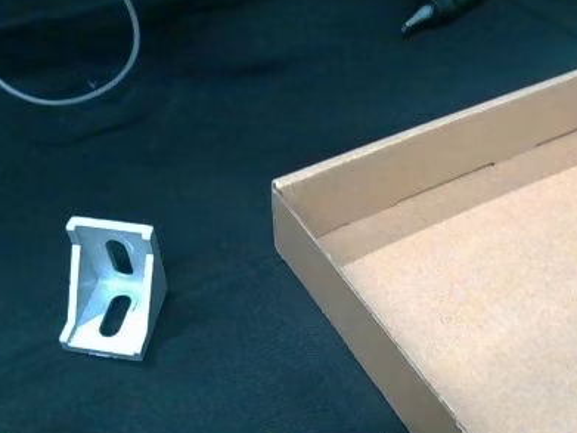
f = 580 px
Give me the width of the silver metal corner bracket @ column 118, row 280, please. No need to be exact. Around 39 mm
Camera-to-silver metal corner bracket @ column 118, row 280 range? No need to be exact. Around 253 mm
